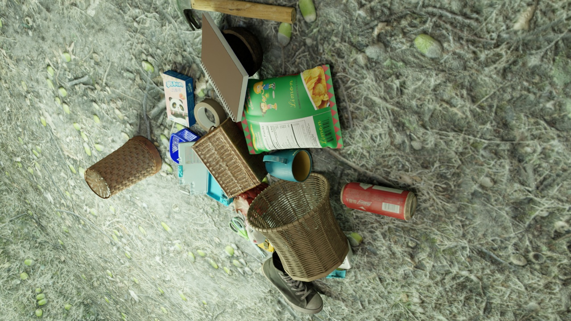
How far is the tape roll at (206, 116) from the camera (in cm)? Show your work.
Edges: (201, 101), (217, 126)
Real size ≈ 8.6 cm
Size in pixels = √((217 - 201)² + (126 - 101)²) = 30 px
Focal length ≈ 410 px
Distance = focal length × real size / size in pixels = 410 × 8.6 / 30 = 117.5 cm
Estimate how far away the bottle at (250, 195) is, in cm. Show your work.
Edges: (264, 182), (242, 215)
Real size ≈ 11.4 cm
Size in pixels = √((264 - 242)² + (215 - 182)²) = 40 px
Distance = focal length × real size / size in pixels = 410 × 11.4 / 40 = 116.8 cm
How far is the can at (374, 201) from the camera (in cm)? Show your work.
Edges: (340, 193), (416, 207)
Real size ≈ 18.2 cm
Size in pixels = √((416 - 340)² + (207 - 193)²) = 77 px
Distance = focal length × real size / size in pixels = 410 × 18.2 / 77 = 96.9 cm
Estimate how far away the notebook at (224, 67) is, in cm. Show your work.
Edges: (204, 12), (238, 121)
Real size ≈ 27.4 cm
Size in pixels = √((238 - 204)² + (121 - 12)²) = 114 px
Distance = focal length × real size / size in pixels = 410 × 27.4 / 114 = 98.5 cm
